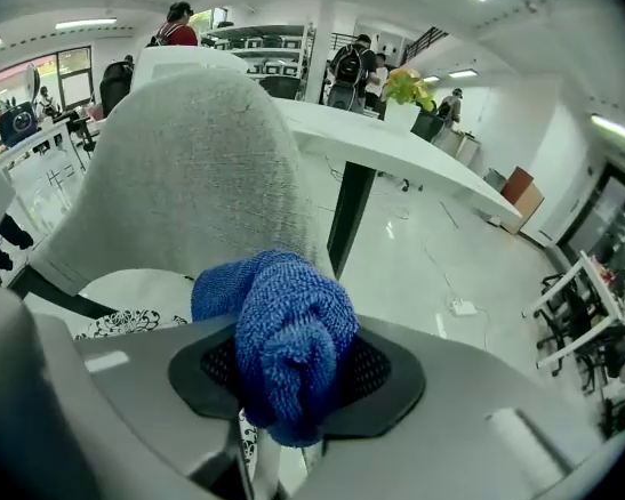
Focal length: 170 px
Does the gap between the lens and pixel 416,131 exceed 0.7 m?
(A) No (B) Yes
B
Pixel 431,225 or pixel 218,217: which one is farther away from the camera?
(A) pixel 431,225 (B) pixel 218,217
A
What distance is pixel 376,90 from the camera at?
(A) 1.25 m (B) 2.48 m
B
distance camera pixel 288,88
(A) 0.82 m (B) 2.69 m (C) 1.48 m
C
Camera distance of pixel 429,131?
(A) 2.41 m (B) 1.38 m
B
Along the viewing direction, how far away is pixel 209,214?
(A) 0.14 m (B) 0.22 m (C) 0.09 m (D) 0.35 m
A
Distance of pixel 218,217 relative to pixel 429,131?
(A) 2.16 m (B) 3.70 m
A
